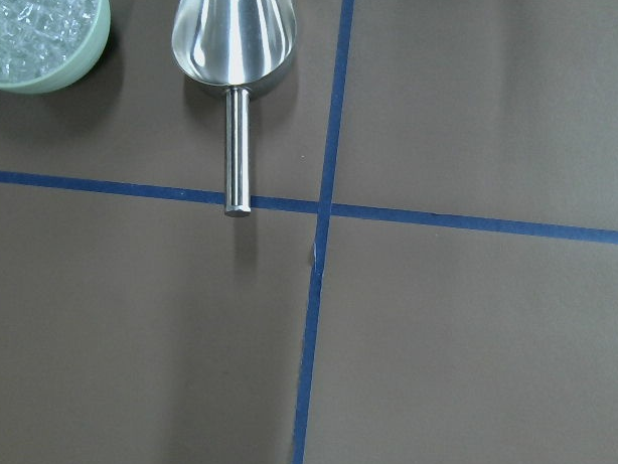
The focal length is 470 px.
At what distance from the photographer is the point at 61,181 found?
39.3 centimetres

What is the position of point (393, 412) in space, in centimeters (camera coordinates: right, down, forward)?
(6.4, 13.8, 35.6)

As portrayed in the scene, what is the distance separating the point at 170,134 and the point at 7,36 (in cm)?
14.6

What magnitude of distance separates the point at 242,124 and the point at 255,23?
0.09 m

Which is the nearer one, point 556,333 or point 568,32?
point 556,333

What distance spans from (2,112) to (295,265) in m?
0.29

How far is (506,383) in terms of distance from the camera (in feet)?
1.16

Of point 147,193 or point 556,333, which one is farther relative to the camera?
point 147,193

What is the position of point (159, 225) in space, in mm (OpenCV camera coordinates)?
(-123, -5, 383)

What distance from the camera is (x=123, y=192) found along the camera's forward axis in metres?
0.39

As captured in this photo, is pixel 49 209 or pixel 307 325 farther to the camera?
pixel 49 209

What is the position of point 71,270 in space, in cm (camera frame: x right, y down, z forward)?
(-19.6, 3.2, 38.4)

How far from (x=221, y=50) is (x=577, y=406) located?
38.5 cm

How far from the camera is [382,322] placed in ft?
1.19

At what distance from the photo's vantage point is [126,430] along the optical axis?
0.37 meters

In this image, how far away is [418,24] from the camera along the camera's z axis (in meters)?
0.39

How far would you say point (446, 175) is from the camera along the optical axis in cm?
37.3

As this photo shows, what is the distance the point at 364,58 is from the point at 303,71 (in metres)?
0.05

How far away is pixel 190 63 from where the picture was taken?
1.179 ft

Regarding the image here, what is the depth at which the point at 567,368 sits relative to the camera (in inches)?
13.84

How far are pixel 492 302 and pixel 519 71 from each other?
0.19m
